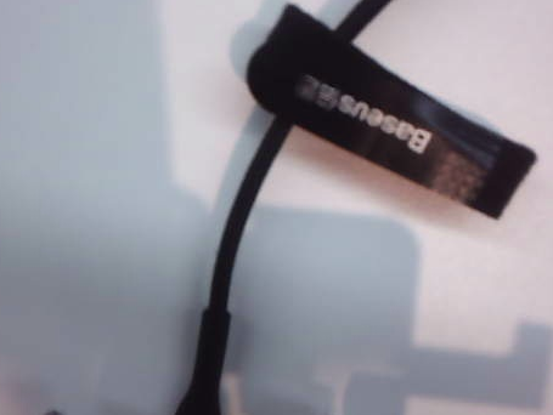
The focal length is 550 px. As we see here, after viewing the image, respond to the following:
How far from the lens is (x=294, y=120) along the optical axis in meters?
0.091

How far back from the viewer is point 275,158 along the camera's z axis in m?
0.099

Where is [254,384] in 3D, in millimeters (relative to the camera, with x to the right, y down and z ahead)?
(-5, 37, 116)

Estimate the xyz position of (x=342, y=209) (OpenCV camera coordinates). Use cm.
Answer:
(1.2, 0.0, 10.5)

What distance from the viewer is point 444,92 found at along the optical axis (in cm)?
9.9

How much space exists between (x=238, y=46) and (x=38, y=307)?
67 mm

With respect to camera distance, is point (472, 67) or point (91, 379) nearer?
point (472, 67)

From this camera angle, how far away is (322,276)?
10.9cm

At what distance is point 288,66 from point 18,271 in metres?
0.069

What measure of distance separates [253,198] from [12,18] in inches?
2.12

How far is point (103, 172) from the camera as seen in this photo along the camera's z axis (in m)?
0.104

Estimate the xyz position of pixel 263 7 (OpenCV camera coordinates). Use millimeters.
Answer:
(-2, -34, 95)

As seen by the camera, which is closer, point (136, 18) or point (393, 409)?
point (136, 18)

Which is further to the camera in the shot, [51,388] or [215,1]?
[51,388]

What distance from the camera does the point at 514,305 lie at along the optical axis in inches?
4.30

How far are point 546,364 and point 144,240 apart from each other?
83 mm

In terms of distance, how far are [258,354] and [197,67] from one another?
2.31 inches

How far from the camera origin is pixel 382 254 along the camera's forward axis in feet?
0.352

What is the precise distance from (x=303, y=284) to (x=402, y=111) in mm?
39

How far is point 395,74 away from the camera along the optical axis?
3.53 inches

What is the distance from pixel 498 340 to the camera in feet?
0.366
